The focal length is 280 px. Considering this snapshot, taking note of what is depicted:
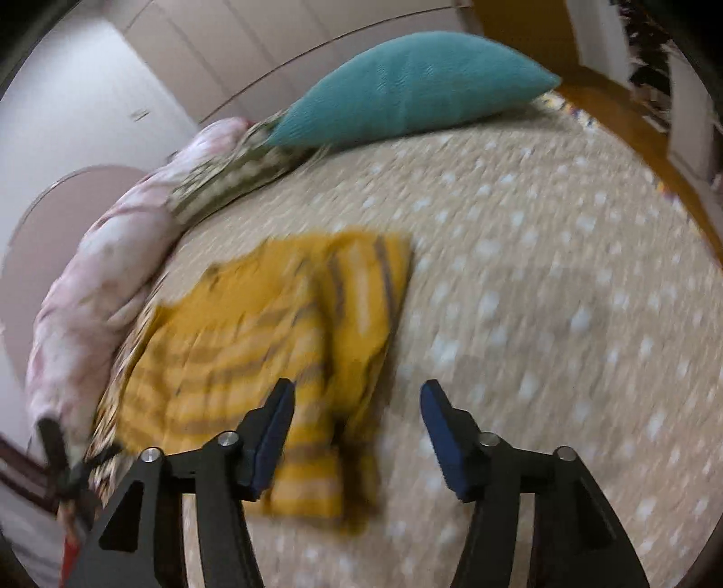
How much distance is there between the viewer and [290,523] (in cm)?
15.0

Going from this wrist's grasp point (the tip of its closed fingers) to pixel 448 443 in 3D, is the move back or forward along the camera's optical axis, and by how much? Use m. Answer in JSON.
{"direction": "back", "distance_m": 0.051}

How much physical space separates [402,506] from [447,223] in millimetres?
225

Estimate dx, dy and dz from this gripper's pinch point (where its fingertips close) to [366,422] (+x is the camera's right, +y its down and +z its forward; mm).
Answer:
(5, 35, 42)

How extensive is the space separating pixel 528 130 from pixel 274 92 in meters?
2.01

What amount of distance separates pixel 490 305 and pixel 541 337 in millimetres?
42

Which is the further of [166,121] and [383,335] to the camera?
[166,121]

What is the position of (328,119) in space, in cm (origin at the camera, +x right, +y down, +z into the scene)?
(-3.9, -26.8, 31.8)

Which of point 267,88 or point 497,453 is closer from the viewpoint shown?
point 497,453

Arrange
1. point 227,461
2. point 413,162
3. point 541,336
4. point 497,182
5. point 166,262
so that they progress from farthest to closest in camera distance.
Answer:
point 166,262
point 413,162
point 497,182
point 541,336
point 227,461

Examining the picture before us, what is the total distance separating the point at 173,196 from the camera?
0.52 m

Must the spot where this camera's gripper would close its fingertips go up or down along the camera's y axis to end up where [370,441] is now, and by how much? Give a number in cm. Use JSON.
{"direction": "down", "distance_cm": 4.6}

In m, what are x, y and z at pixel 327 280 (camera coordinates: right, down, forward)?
(-0.023, -0.025, 0.220)

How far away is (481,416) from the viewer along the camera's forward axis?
141 millimetres

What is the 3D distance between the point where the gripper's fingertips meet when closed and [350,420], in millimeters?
47

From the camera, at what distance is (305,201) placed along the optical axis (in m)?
0.37

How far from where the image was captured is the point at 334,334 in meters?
0.19

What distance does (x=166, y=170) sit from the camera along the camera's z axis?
1.972 ft

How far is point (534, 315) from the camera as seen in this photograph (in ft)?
0.50

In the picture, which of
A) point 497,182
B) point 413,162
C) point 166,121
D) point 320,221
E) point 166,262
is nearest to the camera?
point 497,182

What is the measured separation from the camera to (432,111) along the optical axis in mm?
277

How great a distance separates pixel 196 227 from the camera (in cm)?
58.2

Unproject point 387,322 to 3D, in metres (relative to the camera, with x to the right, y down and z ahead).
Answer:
(0.021, 0.007, 0.188)

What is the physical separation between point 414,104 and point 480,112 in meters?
0.09

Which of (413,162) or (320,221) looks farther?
(320,221)

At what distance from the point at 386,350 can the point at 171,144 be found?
228.1cm

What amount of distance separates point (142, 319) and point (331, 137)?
0.55 m
